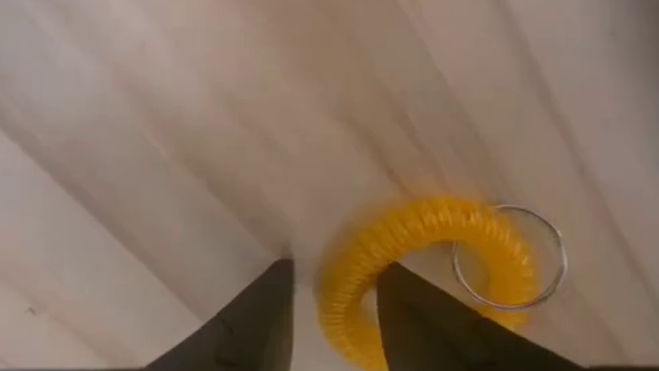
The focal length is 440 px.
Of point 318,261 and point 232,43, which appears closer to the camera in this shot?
point 232,43

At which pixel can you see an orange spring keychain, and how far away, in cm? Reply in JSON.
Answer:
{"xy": [434, 252], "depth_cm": 10.3}

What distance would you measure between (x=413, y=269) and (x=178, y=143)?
0.06 m

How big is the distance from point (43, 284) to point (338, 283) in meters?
0.07

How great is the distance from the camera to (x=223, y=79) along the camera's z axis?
85mm

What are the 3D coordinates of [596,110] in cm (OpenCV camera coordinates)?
(5.6, -1.6, 9.5)

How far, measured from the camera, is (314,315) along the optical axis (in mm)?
109

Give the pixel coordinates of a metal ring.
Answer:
(509,257)

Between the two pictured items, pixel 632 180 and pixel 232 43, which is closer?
pixel 232 43

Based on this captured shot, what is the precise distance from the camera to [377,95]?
3.52 inches

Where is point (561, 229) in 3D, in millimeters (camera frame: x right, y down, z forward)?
(55, 11, 106)

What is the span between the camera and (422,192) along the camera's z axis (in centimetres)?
9.9

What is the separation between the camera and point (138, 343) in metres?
0.11

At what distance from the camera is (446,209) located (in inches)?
3.77

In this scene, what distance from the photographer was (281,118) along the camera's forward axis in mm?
89

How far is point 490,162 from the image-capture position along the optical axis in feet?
0.32

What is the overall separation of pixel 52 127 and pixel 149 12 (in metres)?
0.03

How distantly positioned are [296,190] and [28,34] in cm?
6.0
